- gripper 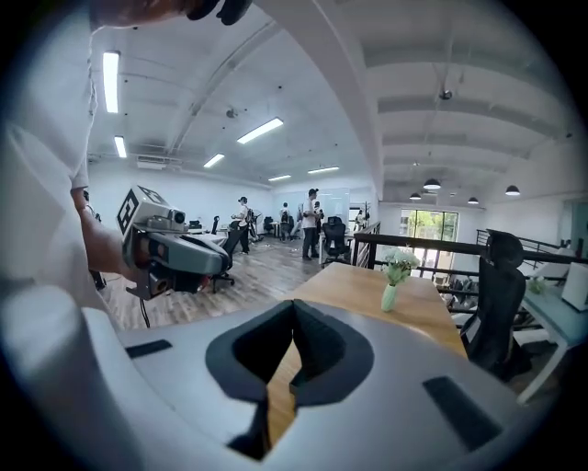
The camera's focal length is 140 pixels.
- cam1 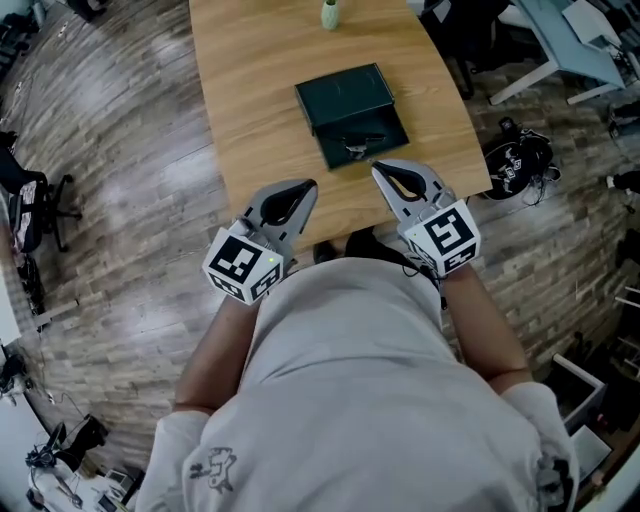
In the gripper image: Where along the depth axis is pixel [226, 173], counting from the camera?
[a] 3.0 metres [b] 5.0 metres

b

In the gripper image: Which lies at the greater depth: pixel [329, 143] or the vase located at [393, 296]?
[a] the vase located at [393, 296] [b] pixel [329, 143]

b

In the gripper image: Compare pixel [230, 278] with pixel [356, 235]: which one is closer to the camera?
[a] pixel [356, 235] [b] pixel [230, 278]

a

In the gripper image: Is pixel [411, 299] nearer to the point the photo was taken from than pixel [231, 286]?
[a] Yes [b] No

a

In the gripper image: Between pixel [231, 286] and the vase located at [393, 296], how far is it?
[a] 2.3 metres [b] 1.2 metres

a

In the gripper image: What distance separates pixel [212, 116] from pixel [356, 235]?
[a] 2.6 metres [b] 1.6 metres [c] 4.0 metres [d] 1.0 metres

c

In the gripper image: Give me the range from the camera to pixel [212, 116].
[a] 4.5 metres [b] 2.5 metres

b

